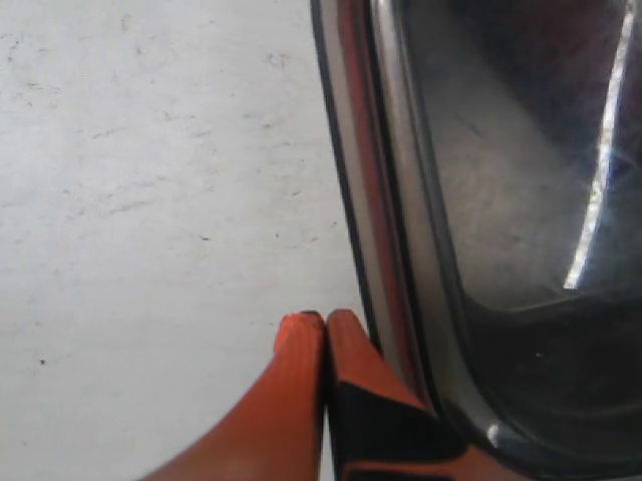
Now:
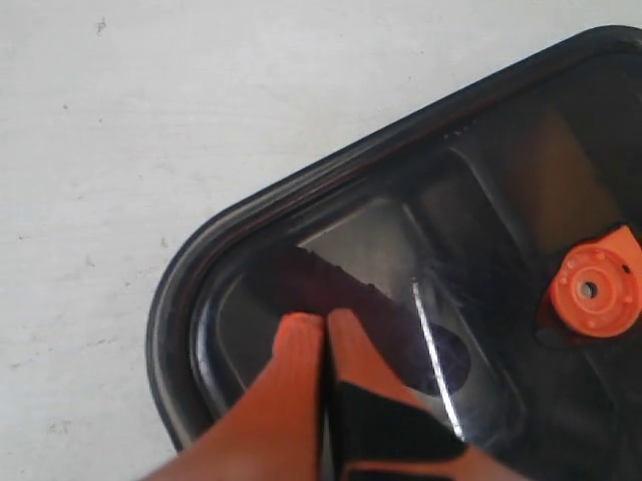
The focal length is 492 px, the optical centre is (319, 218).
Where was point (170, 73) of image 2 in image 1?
out of view
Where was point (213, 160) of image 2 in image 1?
out of view
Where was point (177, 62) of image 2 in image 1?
out of view
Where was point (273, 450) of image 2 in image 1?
on the gripper
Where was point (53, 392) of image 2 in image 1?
[276, 17]
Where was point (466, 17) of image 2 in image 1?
out of view
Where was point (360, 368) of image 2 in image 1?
on the gripper
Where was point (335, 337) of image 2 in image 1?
on the gripper
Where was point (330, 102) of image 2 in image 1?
out of view
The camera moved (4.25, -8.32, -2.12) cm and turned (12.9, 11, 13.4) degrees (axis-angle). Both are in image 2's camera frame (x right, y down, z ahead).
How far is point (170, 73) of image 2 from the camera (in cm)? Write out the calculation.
Match in image 1: out of view, so can't triangulate
Depth by eye ≈ 21.1 cm
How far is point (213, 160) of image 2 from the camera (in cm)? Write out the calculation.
Match in image 1: out of view, so can't triangulate
Depth by eye ≈ 20.9 cm
